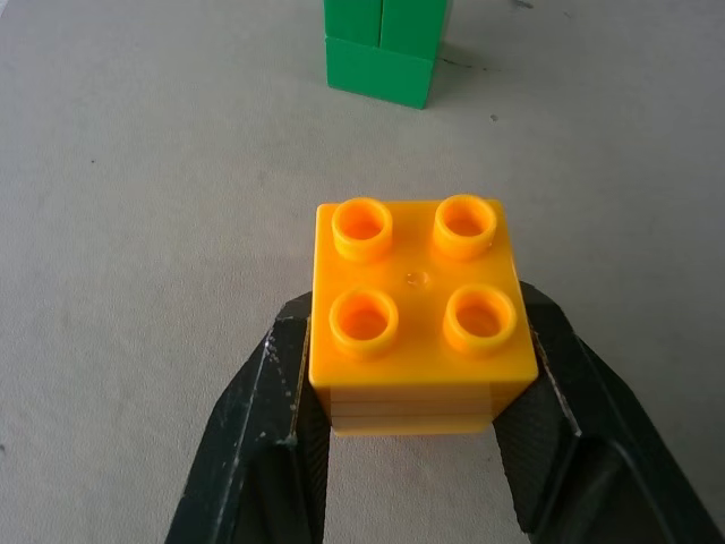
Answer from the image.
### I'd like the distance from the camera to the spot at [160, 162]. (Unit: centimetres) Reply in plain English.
In camera coordinates, the spot at [160, 162] has a depth of 13.4 centimetres.

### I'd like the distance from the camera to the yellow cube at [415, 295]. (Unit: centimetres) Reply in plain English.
In camera coordinates, the yellow cube at [415, 295] has a depth of 7.0 centimetres.

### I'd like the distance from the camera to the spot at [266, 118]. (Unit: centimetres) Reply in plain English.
In camera coordinates, the spot at [266, 118] has a depth of 14.1 centimetres.

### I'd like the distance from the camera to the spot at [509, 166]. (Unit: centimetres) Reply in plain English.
In camera coordinates, the spot at [509, 166] has a depth of 13.4 centimetres.

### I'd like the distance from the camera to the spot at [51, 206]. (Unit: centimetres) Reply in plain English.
In camera coordinates, the spot at [51, 206] has a depth of 12.7 centimetres.

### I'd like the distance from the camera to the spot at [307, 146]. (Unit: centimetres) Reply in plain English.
In camera coordinates, the spot at [307, 146] has a depth of 13.7 centimetres.

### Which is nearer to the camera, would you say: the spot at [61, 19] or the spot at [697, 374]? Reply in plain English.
From the camera's viewpoint, the closer of the spot at [61, 19] and the spot at [697, 374] is the spot at [697, 374].

